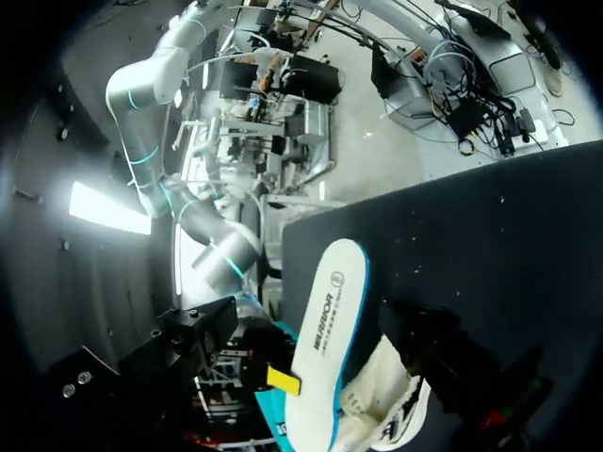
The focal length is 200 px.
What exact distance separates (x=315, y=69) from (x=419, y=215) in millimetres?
2114

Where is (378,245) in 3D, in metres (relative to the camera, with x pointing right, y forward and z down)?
(0.107, 0.291, 0.020)

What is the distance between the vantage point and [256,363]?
0.225m

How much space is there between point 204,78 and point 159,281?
18.433ft

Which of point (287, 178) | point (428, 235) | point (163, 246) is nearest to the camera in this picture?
point (428, 235)

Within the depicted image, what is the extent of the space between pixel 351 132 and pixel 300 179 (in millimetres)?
965

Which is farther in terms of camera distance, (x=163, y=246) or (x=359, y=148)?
(x=163, y=246)

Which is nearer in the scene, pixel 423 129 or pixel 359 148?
pixel 423 129

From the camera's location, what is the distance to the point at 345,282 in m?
0.143

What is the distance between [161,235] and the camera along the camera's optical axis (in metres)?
4.333

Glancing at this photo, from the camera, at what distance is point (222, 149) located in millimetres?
3250

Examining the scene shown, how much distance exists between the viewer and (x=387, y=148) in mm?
1176

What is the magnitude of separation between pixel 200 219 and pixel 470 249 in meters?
0.509

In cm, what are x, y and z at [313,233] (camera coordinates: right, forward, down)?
(1.3, 50.3, 0.2)

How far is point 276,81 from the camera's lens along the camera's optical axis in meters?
1.719

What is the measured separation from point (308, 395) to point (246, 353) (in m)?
0.114

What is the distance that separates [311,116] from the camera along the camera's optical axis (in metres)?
1.732

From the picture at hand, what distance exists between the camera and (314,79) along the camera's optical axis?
1.540 metres

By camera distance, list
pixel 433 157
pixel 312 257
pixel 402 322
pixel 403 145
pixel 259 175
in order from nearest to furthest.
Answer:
pixel 402 322 < pixel 312 257 < pixel 433 157 < pixel 403 145 < pixel 259 175

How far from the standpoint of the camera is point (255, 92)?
5.492 feet

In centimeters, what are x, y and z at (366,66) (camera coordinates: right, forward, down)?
(52.9, 127.0, -149.5)

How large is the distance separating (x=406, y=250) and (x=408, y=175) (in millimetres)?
987

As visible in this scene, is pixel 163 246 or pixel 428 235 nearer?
pixel 428 235
